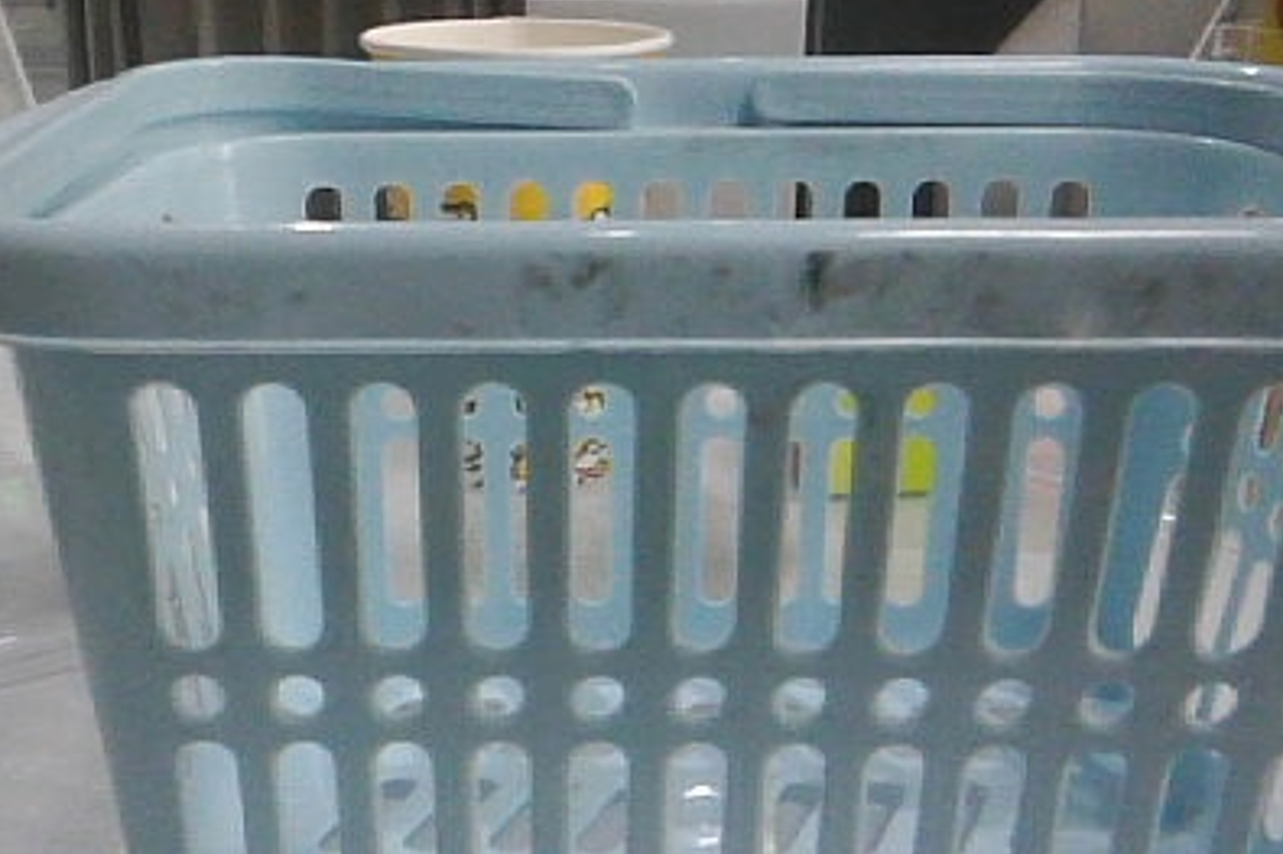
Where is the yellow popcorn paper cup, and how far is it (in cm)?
(505, 37), 68.1 cm
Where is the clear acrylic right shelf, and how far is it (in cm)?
(1245, 4), 65.6 cm
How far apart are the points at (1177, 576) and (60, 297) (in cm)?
19.8
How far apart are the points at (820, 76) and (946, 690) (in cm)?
22.0
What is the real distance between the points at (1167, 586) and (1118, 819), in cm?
5.2
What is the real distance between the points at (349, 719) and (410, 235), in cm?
10.1
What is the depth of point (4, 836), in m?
0.425
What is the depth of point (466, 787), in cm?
31.2
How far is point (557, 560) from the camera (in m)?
0.290
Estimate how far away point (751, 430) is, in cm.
27.6
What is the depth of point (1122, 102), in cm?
44.2
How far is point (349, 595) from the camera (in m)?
0.293
